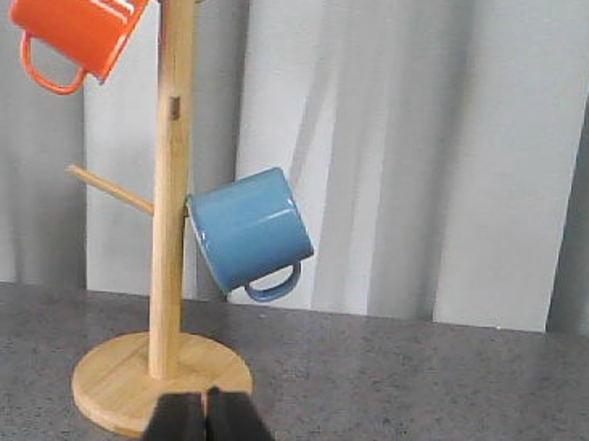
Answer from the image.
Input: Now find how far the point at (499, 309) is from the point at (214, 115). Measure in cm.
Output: ~29.9 cm.
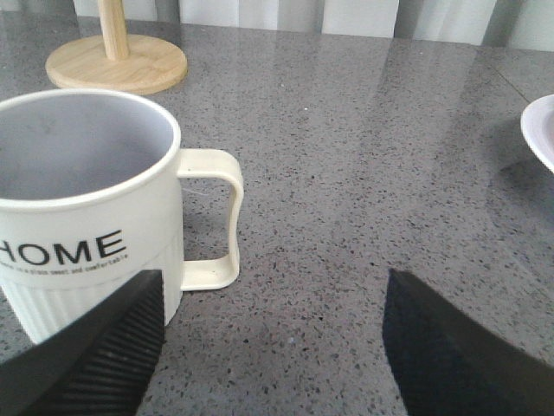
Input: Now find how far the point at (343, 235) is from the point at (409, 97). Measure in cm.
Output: ~22.0 cm.
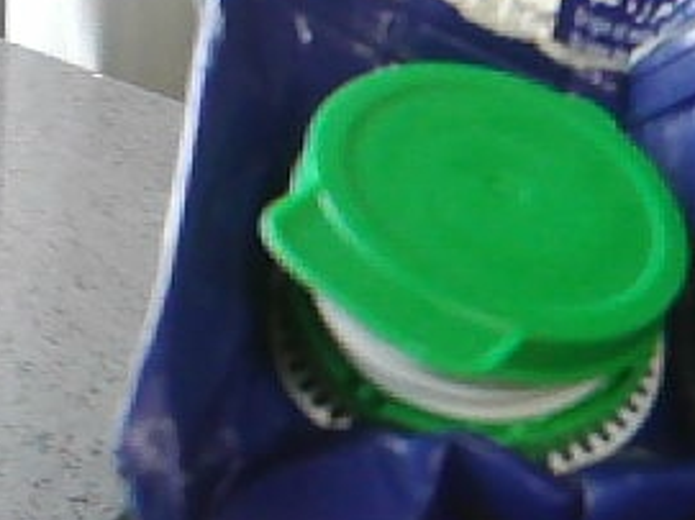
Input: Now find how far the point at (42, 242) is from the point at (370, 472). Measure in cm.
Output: ~51.6 cm.
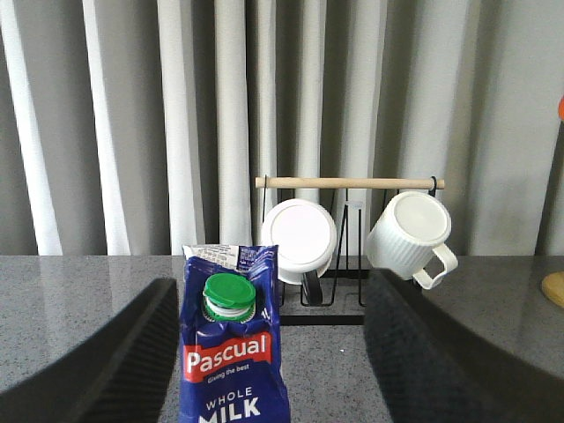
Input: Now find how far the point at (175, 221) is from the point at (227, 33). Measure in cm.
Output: ~30.3 cm.
